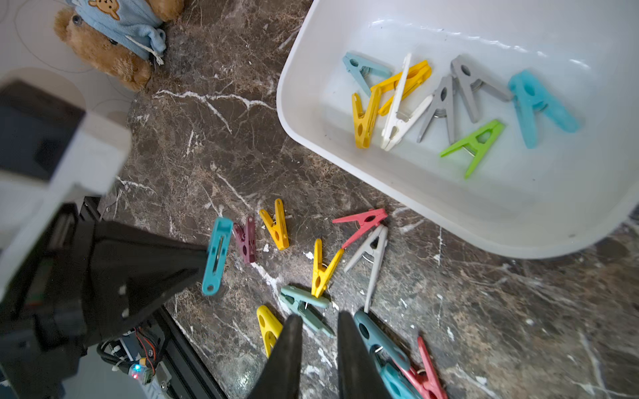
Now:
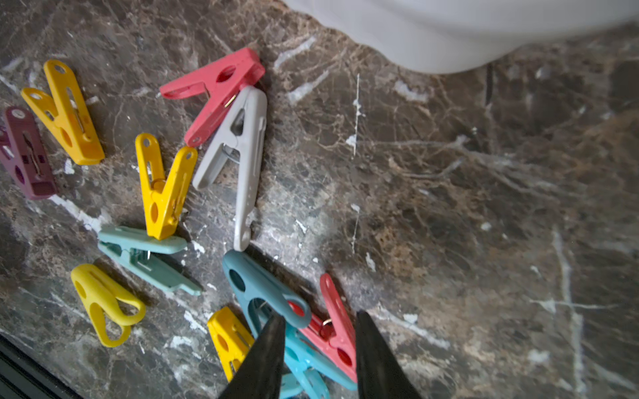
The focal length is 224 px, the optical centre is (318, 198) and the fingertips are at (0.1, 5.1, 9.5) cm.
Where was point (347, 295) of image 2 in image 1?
[434, 355]
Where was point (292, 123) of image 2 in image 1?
[401, 243]
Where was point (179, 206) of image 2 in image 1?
[329, 279]
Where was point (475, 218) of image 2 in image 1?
[521, 315]
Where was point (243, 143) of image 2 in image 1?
[376, 253]
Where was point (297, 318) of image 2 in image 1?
[401, 364]
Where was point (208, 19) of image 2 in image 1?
[358, 188]
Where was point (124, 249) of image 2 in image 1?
[296, 300]
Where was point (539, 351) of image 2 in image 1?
out of view
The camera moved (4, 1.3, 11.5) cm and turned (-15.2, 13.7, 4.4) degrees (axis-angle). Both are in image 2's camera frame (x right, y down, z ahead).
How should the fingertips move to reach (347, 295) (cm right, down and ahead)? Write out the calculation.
Match in image 1: (434, 355)
Lens distortion: small, but non-square pixels can throw off triangulation
Depth ≈ 12.7 cm
Right of the camera ≈ 1.7 cm
Down from the camera ≈ 5.2 cm
From the fingertips = (right, down, depth) - fingertips = (1.7, 5.2, 12.7) - (0.1, 5.1, 9.5) = (1.6, 0.1, 3.2) cm
Between the fingers? no
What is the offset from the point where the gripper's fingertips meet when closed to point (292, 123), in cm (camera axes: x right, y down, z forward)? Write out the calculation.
Match in image 1: (401, 243)
Lens distortion: small, but non-square pixels can throw off triangulation
Depth ≈ 11.6 cm
Right of the camera ≈ -1.4 cm
Down from the camera ≈ -3.6 cm
From the fingertips = (right, down, depth) - fingertips = (-1.4, -3.6, 11.6) - (0.1, 5.1, 9.5) = (-1.5, -8.7, 2.1) cm
Between the fingers? no
